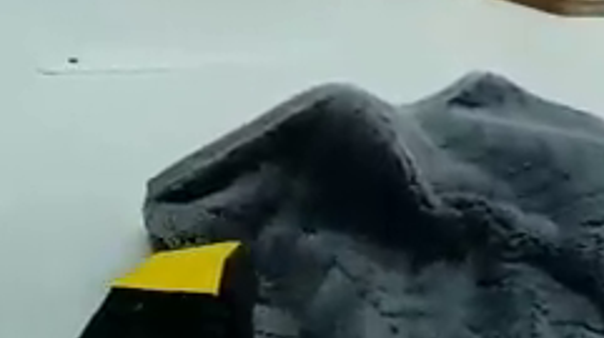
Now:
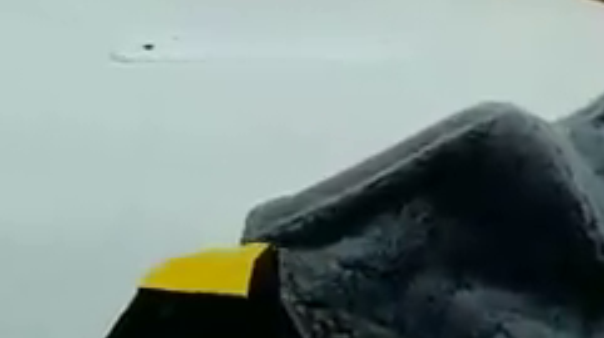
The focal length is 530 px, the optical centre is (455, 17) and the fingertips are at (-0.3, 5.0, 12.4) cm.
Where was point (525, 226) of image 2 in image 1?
[353, 181]
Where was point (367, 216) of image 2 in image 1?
[231, 175]
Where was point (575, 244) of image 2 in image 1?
[397, 196]
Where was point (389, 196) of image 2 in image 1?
[248, 159]
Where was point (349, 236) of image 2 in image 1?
[216, 191]
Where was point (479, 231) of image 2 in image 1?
[321, 187]
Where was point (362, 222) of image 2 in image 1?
[227, 180]
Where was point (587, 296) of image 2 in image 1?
[414, 241]
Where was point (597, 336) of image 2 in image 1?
[423, 273]
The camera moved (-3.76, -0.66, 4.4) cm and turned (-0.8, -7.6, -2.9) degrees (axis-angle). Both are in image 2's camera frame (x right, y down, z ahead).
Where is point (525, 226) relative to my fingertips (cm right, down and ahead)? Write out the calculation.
Same point in image 1: (353, 181)
Lens distortion: too large to triangulate
Depth ≈ 16.3 cm
Right of the camera ≈ 2.3 cm
Down from the camera ≈ 6.8 cm
Offset = (right, down, depth) − fingertips = (2.3, 6.8, 16.3) − (-0.3, 5.0, 12.4) = (2.6, 1.8, 3.9) cm
If I closed now, would that point be between the fingertips? no
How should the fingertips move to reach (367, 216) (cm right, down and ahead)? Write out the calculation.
Same point in image 1: (231, 175)
Lens distortion: large, but it has little effect on this depth
Without the rotation = (231, 175) rotated by (0.8, 7.6, 2.9) degrees = (304, 151)
Parallax in y = 151 − 216 = -65 px
Pixels from centre = 151 − 17 = 134 px
Depth = (focal length × move down − pixels from centre × move ahead) ÷ parallax = (530 × (-0.66) − 134 × 4.4) ÷ (-65) = (-349.8 − 589.6) ÷ (-65) = -939.4 ÷ (-65) = 14.5 cm
Right of the camera ≈ -2.6 cm
Down from the camera ≈ 5.8 cm
Offset = (right, down, depth) − fingertips = (-2.6, 5.8, 14.5) − (-0.3, 5.0, 12.4) = (-2.3, 0.8, 2.1) cm
If I closed now, would that point be between the fingertips? no
